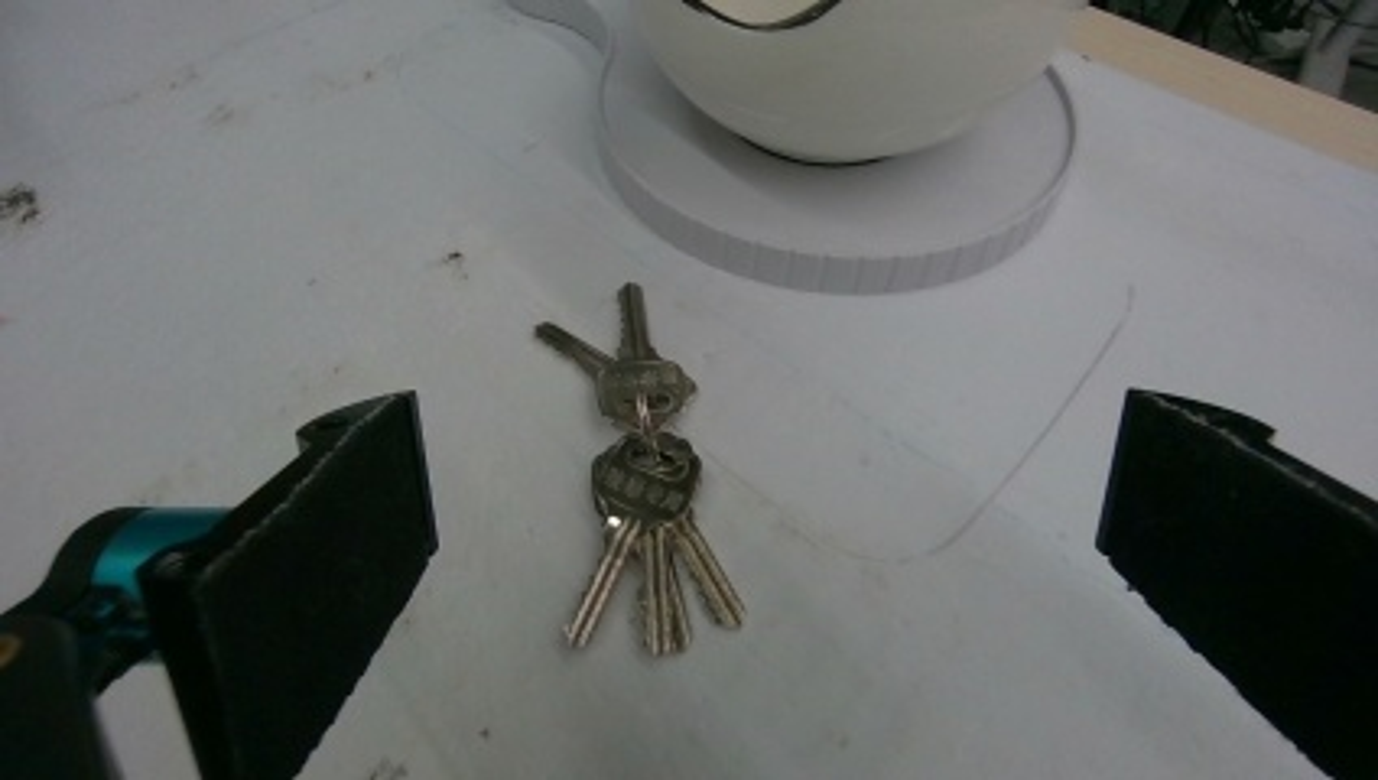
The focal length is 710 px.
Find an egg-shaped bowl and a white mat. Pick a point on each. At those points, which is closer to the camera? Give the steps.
Egg-shaped bowl: at (846, 63), depth ≈ 16.8 cm
White mat: at (245, 209), depth ≈ 23.7 cm
Depths: 16.8 < 23.7
Closer to the camera: egg-shaped bowl
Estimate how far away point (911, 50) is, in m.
0.164
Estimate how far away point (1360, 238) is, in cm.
22.8
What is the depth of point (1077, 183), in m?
0.243
